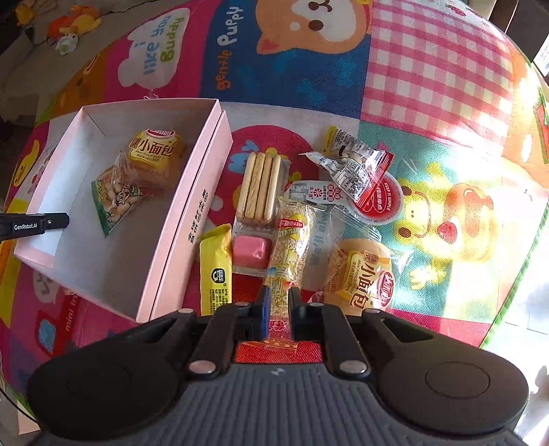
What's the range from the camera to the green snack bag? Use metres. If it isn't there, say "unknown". Approx. 0.217 m
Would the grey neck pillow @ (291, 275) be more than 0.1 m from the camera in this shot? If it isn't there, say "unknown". unknown
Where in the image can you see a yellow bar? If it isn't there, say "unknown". (214, 270)
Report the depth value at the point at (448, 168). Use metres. Approx. 0.233 m
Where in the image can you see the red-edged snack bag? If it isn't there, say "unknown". (353, 164)
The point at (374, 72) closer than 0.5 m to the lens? Yes
